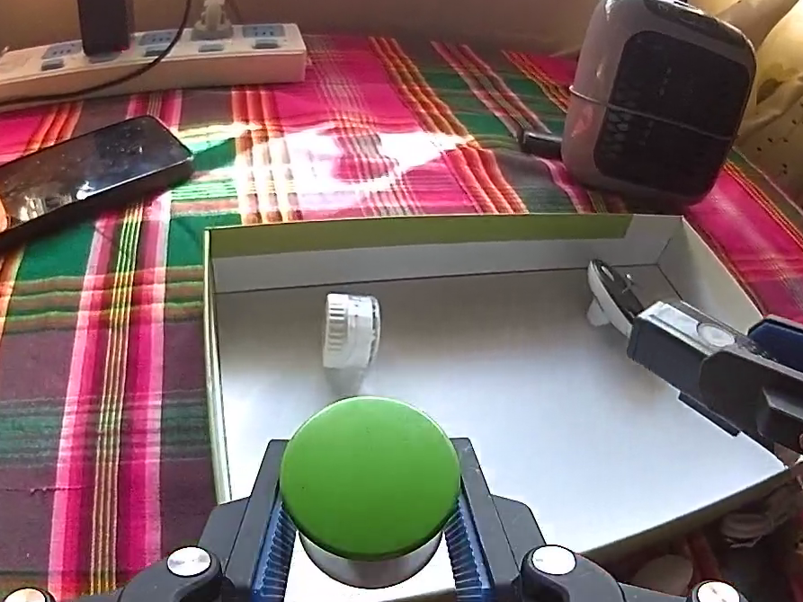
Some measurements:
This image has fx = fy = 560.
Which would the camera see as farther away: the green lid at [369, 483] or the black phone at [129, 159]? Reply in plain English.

In terms of distance to the camera, between the green lid at [369, 483] and the black phone at [129, 159] the larger belongs to the black phone.

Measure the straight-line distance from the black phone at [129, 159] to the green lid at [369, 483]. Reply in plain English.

The vector from the black phone at [129, 159] to the green lid at [369, 483] has a length of 25.2 centimeters.

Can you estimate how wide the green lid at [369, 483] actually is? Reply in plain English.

The width of the green lid at [369, 483] is 3.3 centimeters.

